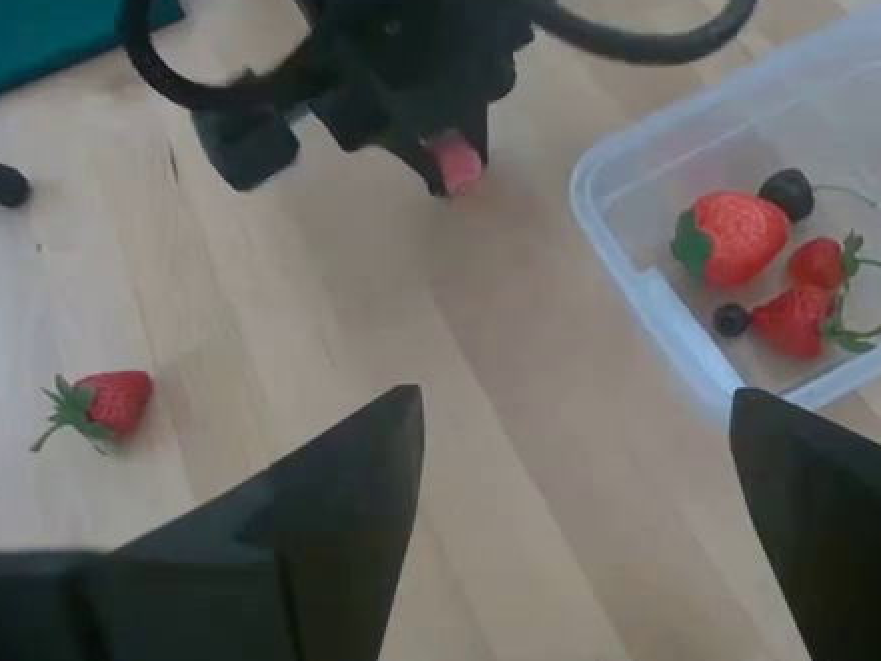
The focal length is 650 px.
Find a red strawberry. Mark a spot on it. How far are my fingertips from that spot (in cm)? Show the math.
Where the fingertips would meet: at (591, 424), depth ≈ 10.9 cm
Red strawberry: at (100, 404), depth ≈ 30.5 cm
Ahead = object depth − fingertip depth = 30.5 − 10.9 = 19.6 cm
Right of the fingertips ≈ -21.5 cm
Down from the fingertips ≈ 2.4 cm
Straight-line distance = √(ahead² + right² + down²) = √(19.6² + (-21.5)² + 2.4²) = 29.2 cm
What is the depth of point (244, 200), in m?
0.371
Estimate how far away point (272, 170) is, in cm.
26.0
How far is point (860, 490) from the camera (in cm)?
7.2
